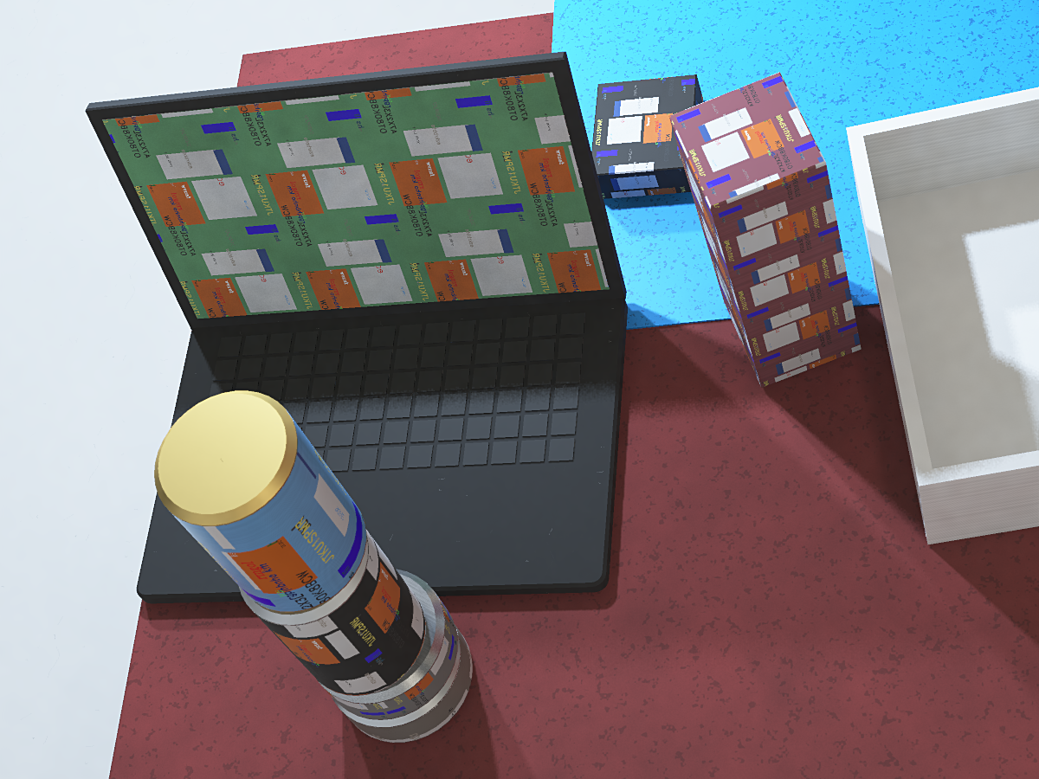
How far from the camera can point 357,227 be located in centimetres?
117.4

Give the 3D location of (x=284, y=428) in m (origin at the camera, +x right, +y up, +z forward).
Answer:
(-0.113, -0.019, 0.856)

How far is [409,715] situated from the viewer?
3.435 feet

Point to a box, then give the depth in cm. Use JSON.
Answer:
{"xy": [641, 136], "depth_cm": 123.0}

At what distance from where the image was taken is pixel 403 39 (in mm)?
1379

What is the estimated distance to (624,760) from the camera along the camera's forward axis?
1.03 metres

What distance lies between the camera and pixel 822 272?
3.452 ft

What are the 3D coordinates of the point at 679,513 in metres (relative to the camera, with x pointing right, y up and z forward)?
(0.099, -0.077, 1.107)

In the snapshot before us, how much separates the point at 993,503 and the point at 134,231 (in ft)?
5.23

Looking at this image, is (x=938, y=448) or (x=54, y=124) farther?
(x=54, y=124)

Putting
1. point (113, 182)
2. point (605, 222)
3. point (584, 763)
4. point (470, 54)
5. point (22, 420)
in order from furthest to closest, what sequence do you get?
point (113, 182) → point (22, 420) → point (470, 54) → point (605, 222) → point (584, 763)

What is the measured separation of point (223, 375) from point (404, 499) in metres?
0.18

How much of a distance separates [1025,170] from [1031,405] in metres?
0.17

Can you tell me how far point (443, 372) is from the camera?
3.908 ft

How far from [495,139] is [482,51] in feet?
0.87

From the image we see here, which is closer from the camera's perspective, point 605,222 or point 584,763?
point 584,763

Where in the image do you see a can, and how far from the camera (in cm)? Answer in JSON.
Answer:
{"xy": [261, 500], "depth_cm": 84.1}

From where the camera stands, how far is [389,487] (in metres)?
1.16

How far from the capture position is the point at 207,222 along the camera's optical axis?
1.19m
